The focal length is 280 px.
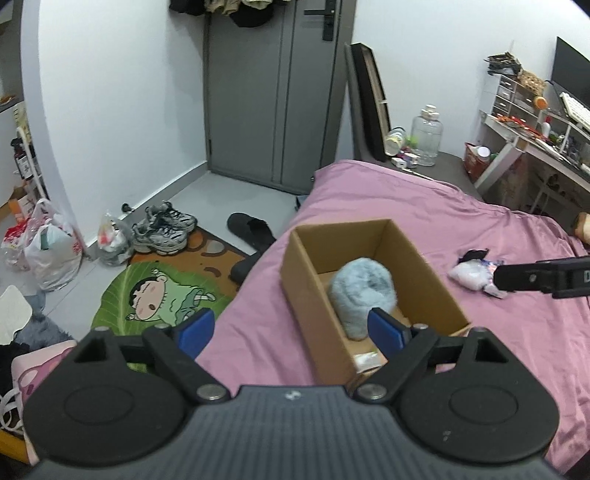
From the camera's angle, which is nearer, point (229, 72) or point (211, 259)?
point (211, 259)

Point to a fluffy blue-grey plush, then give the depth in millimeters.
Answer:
[363,292], 325 millimeters

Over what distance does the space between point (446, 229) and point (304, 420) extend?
60.5 centimetres

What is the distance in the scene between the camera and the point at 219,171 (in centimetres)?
166.3

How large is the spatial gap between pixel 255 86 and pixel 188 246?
87.8cm

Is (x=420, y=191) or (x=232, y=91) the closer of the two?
(x=420, y=191)

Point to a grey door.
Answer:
(277, 92)

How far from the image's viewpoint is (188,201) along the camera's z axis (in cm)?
141.5

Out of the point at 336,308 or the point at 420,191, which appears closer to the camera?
the point at 336,308

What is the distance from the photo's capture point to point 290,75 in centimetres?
115.3

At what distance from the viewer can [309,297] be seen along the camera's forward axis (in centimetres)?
30.4

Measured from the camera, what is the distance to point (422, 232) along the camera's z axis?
1.739 ft

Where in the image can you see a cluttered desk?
[535,122]

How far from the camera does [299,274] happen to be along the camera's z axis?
0.330 meters

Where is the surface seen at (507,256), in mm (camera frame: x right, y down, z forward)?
(497, 22, 490)

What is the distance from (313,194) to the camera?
0.620 meters

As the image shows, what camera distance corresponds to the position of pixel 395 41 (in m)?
0.880

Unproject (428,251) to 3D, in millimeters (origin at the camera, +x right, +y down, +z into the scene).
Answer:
(265, 9, 488)

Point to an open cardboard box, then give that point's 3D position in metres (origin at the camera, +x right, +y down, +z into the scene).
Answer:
[306, 273], at (0.017, 0.031, 0.311)

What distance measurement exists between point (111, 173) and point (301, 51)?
103.3 cm

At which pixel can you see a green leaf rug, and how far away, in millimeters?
(155, 292), 933 millimeters

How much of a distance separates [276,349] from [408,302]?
0.200 metres
